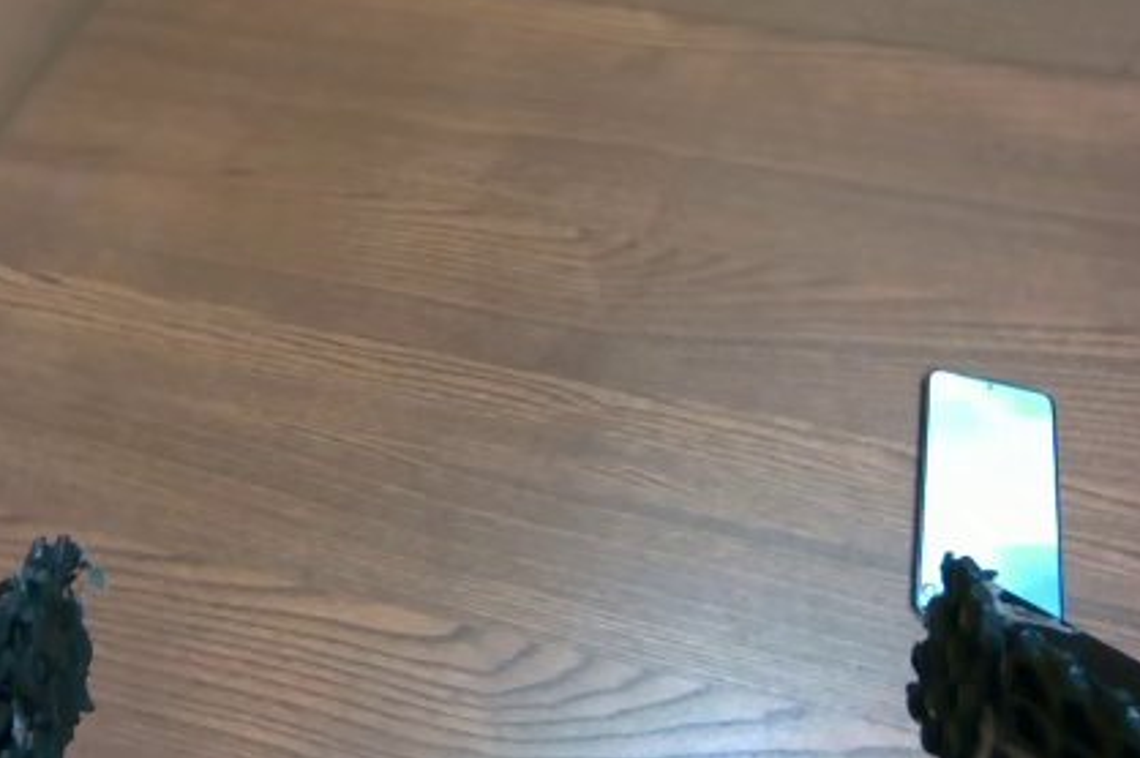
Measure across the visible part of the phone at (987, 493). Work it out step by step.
Actual size: about 7.8 cm
Edge pixels: (921, 490), (1057, 497)
Size in the image = sqrt((1057 - 921)^2 + (497 - 490)^2) = 136 px
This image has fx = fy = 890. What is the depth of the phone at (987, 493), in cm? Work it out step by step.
Distance from the camera = focal length * actual size / size in the image = 890 * 7.8 / 136 = 51.0 cm
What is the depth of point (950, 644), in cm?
9.1
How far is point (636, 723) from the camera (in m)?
0.450
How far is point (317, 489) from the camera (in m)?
0.525
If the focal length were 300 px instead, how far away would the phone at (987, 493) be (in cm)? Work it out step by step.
Distance from the camera = focal length * actual size / size in the image = 300 * 7.8 / 136 = 17.2 cm
